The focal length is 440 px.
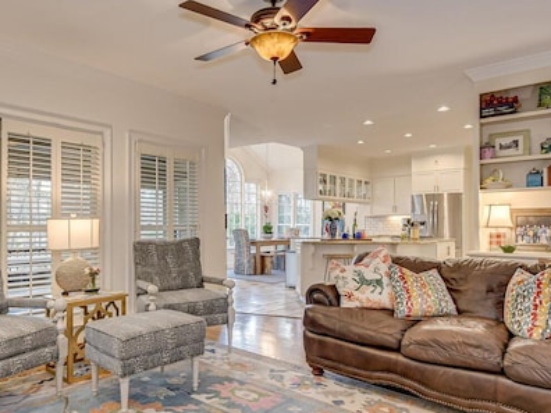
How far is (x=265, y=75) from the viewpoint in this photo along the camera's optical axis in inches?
173

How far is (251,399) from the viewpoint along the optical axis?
286cm

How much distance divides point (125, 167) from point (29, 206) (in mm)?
1047

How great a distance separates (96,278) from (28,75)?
1.90 metres

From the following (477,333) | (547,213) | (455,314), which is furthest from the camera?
(547,213)

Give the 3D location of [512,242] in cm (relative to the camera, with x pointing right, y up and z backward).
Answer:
(249, -38, -467)

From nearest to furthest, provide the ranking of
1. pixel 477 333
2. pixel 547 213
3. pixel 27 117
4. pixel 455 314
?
pixel 477 333, pixel 455 314, pixel 27 117, pixel 547 213

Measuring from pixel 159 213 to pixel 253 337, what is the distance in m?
1.69

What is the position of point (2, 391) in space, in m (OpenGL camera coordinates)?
(-1.87, -1.26, -2.96)

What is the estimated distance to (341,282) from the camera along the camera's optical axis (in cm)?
345

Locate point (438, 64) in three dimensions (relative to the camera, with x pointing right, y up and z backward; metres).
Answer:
(1.52, 1.32, -4.13)

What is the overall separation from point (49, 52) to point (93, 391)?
2.85 m

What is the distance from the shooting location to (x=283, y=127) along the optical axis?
666 cm

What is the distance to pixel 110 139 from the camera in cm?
440

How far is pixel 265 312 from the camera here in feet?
18.9

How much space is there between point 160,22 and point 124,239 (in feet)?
7.28

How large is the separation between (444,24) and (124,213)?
3.38 metres

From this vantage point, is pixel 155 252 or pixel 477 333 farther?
pixel 155 252

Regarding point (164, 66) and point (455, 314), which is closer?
point (455, 314)

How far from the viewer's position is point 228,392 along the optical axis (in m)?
2.97

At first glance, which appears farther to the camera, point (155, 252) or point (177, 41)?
point (155, 252)

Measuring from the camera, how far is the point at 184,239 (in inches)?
180

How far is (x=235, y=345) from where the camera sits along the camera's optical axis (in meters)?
4.16
